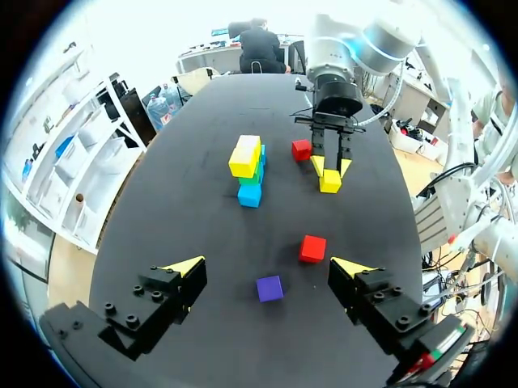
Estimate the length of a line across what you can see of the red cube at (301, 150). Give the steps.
Real span ≈ 4.3 cm
Endpoints: (300, 139), (303, 160)
Span in the image = √((303 - 300)² + (160 - 139)²) = 21 px
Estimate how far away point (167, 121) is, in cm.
171.6
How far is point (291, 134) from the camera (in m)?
0.384
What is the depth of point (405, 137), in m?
1.288
